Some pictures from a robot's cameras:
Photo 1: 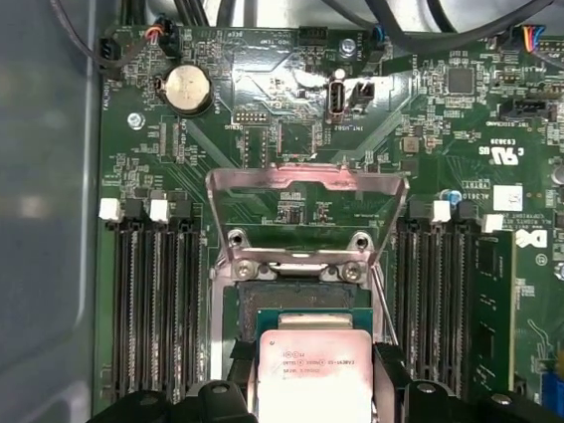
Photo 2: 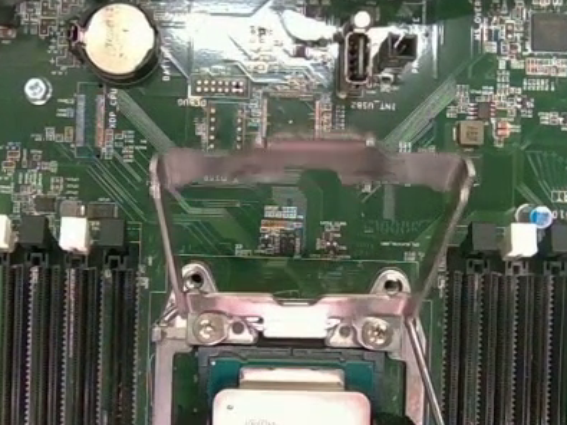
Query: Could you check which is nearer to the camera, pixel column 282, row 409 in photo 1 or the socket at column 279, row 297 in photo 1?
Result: pixel column 282, row 409 in photo 1
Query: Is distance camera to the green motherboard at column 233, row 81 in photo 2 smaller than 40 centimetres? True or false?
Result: true
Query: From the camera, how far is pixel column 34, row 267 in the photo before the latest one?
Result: approx. 14.1 centimetres
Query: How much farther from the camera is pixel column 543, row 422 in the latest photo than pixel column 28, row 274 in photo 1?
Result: 2.4 centimetres
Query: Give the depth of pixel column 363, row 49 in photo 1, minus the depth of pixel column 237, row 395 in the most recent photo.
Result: 2.5 centimetres
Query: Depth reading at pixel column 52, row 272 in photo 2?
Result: approx. 15.4 centimetres
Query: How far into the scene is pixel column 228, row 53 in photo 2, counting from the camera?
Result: approx. 16.3 centimetres
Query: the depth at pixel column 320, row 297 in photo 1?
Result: approx. 17.2 centimetres
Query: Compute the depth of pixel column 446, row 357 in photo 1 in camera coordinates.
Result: approx. 17.3 centimetres
